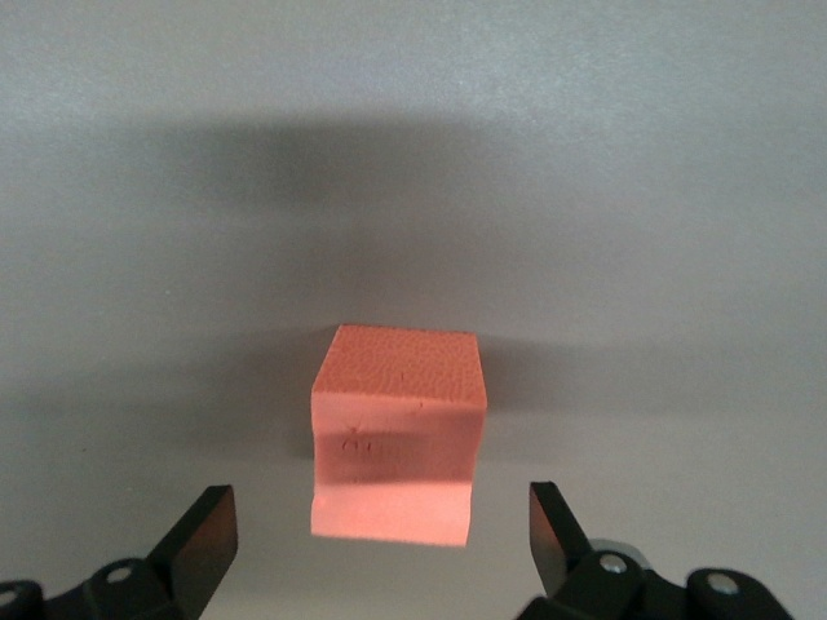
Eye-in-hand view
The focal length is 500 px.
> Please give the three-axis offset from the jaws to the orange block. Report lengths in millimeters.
Right by 4 mm, then up by 29 mm, then forward by 7 mm.
